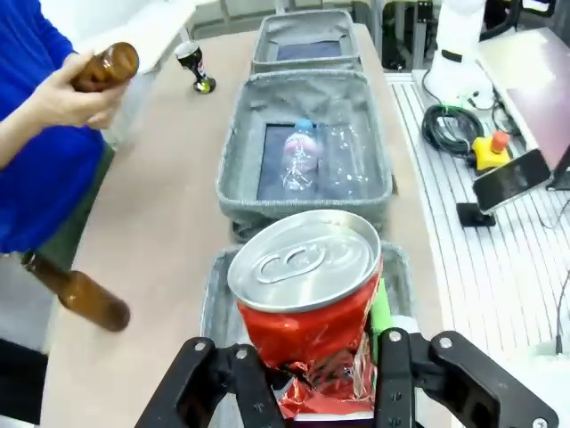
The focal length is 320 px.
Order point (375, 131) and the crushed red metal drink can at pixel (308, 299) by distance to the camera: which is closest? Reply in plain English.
Of point (375, 131) and the crushed red metal drink can at pixel (308, 299), the shallower in depth is the crushed red metal drink can at pixel (308, 299).

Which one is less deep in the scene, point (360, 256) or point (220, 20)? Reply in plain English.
For point (360, 256) versus point (220, 20), closer to the camera is point (360, 256).

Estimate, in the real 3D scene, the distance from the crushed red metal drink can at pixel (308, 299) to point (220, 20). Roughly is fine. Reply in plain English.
Going straight from the crushed red metal drink can at pixel (308, 299) to point (220, 20) covers 148 in.

